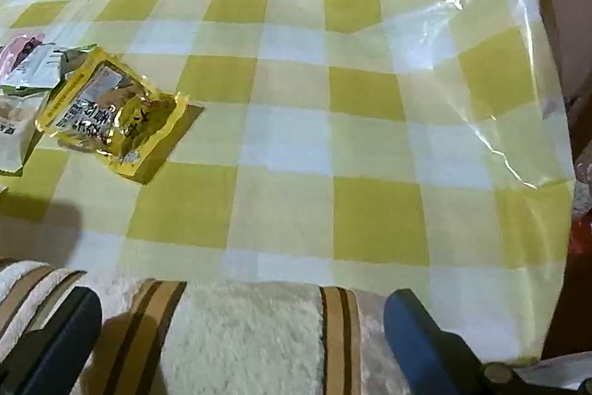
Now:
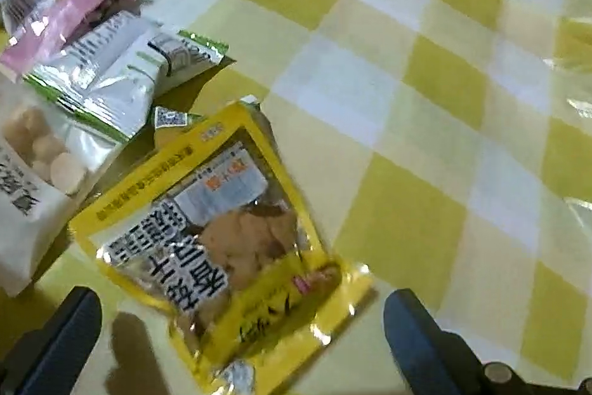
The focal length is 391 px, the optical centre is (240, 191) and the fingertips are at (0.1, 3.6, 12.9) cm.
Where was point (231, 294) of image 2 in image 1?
[112, 118]
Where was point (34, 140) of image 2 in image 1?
[7, 112]
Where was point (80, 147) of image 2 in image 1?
[30, 104]
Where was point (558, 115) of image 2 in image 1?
out of view
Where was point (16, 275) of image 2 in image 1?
[15, 164]
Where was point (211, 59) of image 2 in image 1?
[89, 50]
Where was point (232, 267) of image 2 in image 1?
[111, 107]
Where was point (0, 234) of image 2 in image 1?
[2, 149]
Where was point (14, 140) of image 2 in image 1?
out of view
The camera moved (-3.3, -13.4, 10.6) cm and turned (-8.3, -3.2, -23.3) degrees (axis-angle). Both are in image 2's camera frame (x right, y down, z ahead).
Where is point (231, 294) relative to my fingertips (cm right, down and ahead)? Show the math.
Match in image 1: (112, 118)
Lens distortion: small
Corrected for the turn = (112, 118) rotated by (8.3, 3.2, 23.3) degrees = (182, 18)
Disparity in y = 18 − 294 = -276 px
Pixels from centre = 18 − 191 = -173 px
Depth = (focal length × move down − pixels from centre × move ahead) ÷ disparity = (391 × (-13.4) − (-173) × 10.6) ÷ (-276) = (-5239.4 − (-1833.8)) ÷ (-276) = -3405.6 ÷ (-276) = 12.3 cm
Right of the camera = (x − centre x) × depth ÷ focal length = (231 − 240) × 12.3 ÷ 391 = -0.3 cm
Down from the camera = (y − centre y) × depth ÷ focal length = (294 − 191) × 12.3 ÷ 391 = 3.2 cm
From the fingertips = (right, down, depth) − fingertips = (-0.3, 3.2, 12.3) − (0.1, 3.6, 12.9) = (-0.4, -0.4, -0.6) cm
Between the fingers? yes
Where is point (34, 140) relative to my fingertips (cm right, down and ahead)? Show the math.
Match in image 1: (7, 112)
Lens distortion: too large to triangulate
Estimated depth ≈ 13.2 cm
Right of the camera ≈ -7.8 cm
Down from the camera ≈ -1.9 cm
From the fingertips = (right, down, depth) − fingertips = (-7.8, -1.9, 13.2) − (0.1, 3.6, 12.9) = (-7.9, -5.5, 0.3) cm
Between the fingers? no
